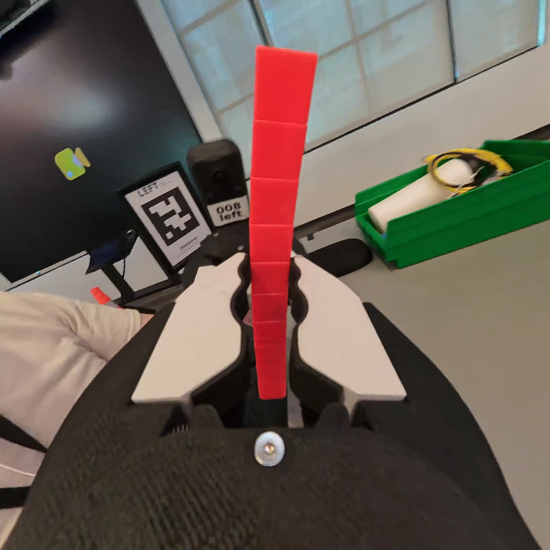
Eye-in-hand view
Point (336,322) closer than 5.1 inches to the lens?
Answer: Yes.
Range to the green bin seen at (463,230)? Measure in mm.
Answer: 419
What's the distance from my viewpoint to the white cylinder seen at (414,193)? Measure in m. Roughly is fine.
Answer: 0.52
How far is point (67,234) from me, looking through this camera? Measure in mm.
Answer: 1530
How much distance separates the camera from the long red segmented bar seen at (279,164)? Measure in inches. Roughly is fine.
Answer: 4
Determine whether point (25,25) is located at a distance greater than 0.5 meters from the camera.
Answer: Yes.
